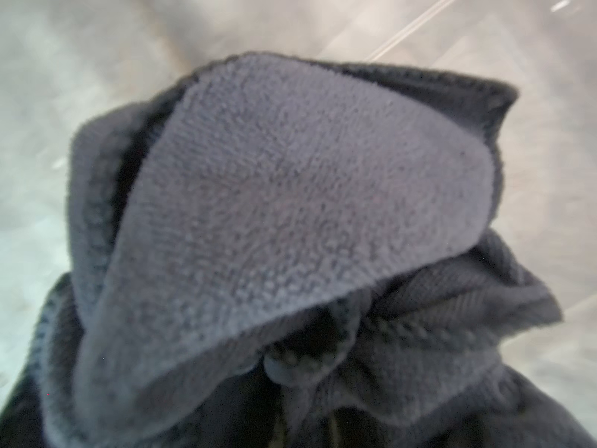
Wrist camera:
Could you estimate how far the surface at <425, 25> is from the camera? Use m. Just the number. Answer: 0.078
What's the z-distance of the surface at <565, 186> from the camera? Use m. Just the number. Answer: 0.083
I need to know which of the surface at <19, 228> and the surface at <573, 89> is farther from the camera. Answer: surface at <19, 228>
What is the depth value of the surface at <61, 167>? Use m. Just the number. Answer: 0.104
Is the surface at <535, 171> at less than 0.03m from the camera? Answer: No.
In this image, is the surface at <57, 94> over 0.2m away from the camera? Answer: No.
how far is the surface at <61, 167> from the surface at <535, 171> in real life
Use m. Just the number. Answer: 0.178
